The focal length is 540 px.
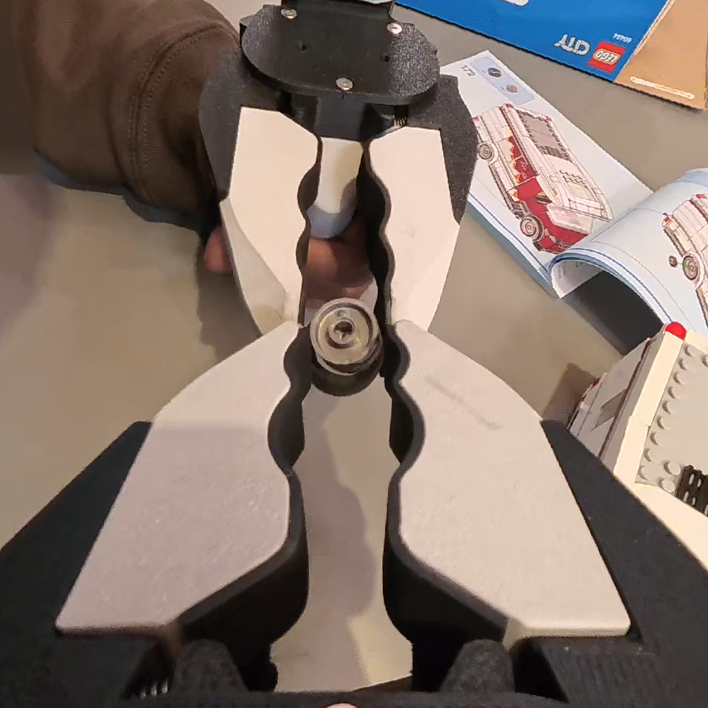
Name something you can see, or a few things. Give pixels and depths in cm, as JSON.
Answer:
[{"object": "grey table", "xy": [43, 348], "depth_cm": 26.6}, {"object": "small wheel", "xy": [344, 348], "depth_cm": 13.8}]

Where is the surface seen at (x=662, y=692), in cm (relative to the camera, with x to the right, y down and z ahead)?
(3.3, 3.6, 5.6)

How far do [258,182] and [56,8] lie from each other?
198 millimetres

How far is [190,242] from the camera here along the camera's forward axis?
30.9 cm

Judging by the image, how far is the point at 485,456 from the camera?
0.285ft

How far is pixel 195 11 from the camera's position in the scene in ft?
0.91

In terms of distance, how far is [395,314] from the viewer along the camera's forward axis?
15.4 cm

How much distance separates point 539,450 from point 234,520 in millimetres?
50

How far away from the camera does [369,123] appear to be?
0.20 meters

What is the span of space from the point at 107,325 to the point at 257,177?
0.15 meters

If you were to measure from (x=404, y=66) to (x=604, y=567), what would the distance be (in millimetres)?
186

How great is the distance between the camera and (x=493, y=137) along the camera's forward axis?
38.0cm

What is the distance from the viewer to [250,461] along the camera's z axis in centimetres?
8.6

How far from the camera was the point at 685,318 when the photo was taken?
0.28 m

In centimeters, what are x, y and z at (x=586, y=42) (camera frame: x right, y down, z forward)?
(18.1, -24.1, 42.3)
